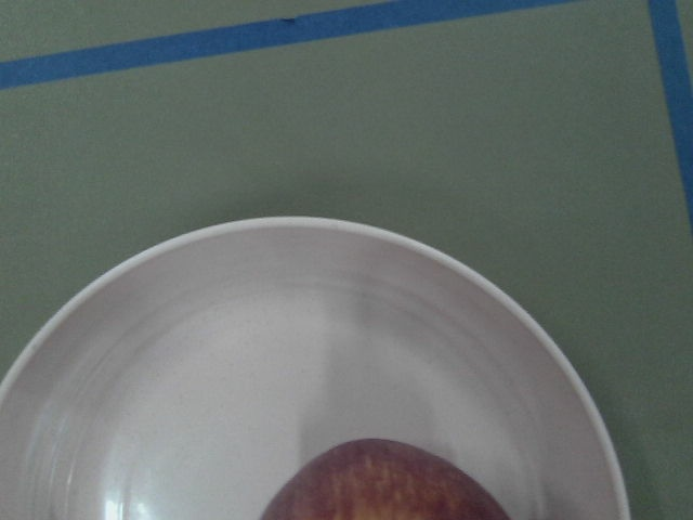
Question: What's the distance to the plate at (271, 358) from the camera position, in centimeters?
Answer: 17.2 centimeters

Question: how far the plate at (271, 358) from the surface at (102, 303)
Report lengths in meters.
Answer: 0.056 meters

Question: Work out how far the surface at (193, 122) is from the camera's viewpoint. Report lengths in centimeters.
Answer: 18.4 centimeters

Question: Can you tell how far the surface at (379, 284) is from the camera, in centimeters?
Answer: 16.5 centimeters

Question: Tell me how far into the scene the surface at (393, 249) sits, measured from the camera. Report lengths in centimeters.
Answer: 15.6 centimeters

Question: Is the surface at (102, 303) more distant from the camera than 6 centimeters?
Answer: yes

